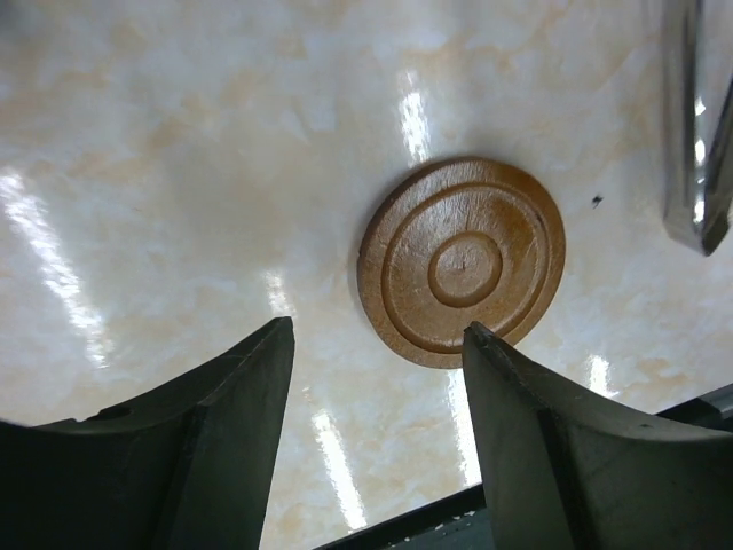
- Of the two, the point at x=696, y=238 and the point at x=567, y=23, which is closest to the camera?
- the point at x=567, y=23
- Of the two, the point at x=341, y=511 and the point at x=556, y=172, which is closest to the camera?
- the point at x=556, y=172
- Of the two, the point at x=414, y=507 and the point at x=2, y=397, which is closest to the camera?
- the point at x=2, y=397
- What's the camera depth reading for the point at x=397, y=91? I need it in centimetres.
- approximately 19.4 cm
